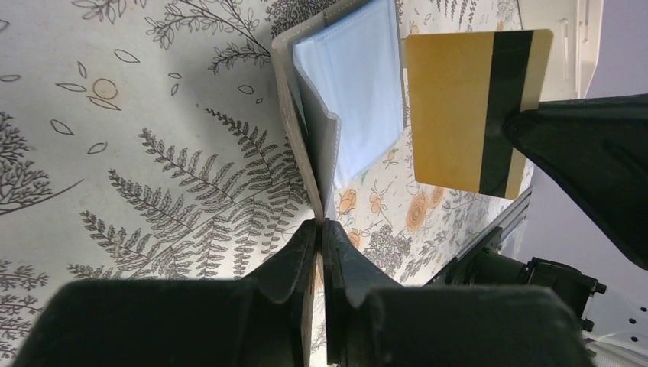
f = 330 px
gripper approach offset of the orange-yellow credit card at (475, 72)	1.7 inches
fingertip-to-orange-yellow credit card at (475, 72) lateral offset	Right by 2.5 inches
